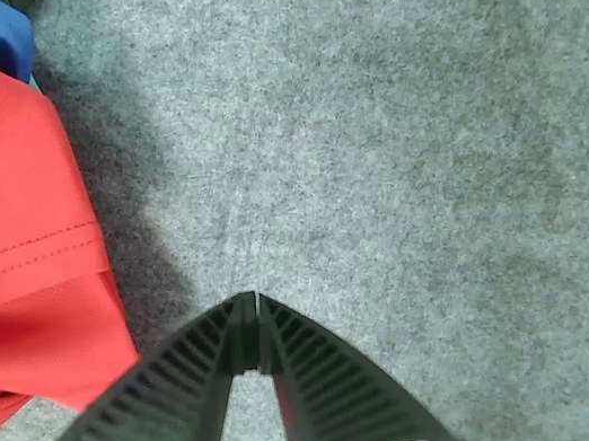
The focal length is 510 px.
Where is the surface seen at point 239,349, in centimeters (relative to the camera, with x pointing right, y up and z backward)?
(-1.2, -2.9, -11.6)

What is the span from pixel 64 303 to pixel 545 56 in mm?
217

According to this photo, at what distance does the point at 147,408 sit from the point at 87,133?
16.2cm

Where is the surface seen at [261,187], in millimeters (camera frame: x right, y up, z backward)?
(-15, 14, -225)

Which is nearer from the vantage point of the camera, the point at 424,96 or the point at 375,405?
the point at 375,405

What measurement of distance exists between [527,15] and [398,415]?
19.1 cm

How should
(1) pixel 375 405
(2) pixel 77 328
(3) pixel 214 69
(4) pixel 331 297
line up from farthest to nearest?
(4) pixel 331 297, (3) pixel 214 69, (2) pixel 77 328, (1) pixel 375 405

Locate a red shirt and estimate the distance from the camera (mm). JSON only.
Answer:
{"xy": [5, 243], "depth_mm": 163}

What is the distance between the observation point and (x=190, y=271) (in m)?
0.233

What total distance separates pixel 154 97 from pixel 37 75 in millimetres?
49

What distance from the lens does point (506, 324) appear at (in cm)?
24.4

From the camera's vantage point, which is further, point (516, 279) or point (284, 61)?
point (516, 279)

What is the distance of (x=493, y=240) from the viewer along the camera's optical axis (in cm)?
23.4

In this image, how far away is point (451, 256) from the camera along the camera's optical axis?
235mm

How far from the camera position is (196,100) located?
21.5cm

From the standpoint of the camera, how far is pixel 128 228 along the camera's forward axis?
228 millimetres

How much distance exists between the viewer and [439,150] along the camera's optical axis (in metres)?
0.223

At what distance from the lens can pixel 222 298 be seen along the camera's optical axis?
0.236 meters
